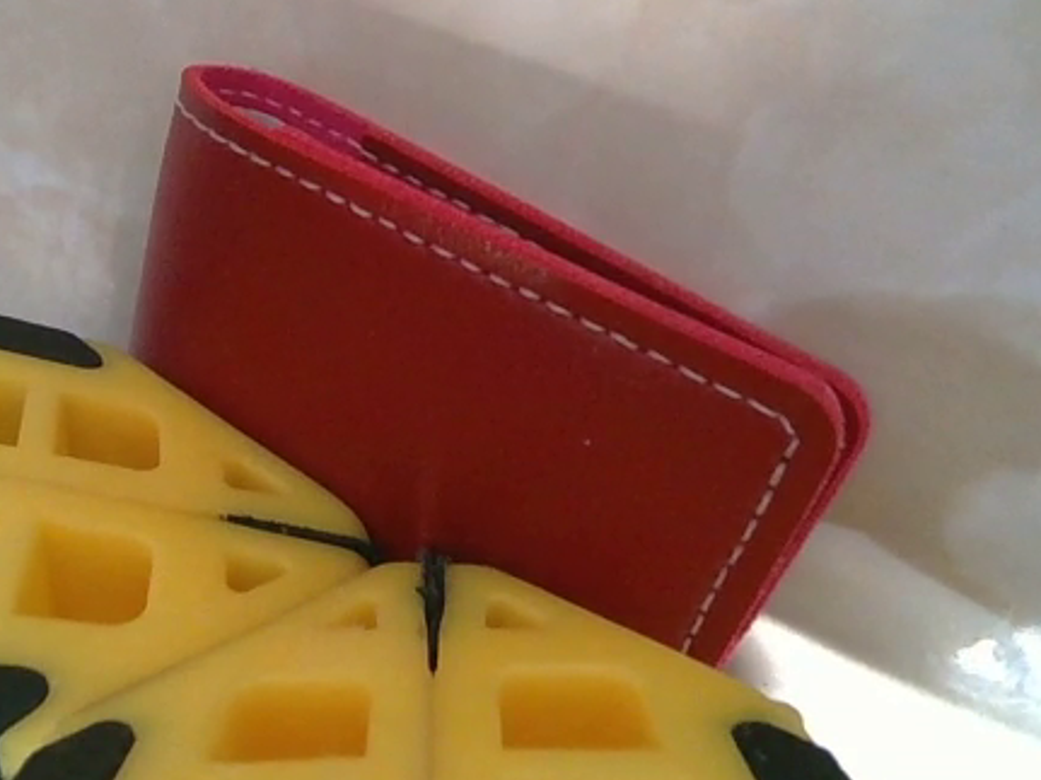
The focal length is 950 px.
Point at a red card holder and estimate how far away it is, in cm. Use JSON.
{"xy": [520, 404], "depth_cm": 8.5}
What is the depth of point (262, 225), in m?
0.094
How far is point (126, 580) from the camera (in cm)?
8.3
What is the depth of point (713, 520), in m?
0.080
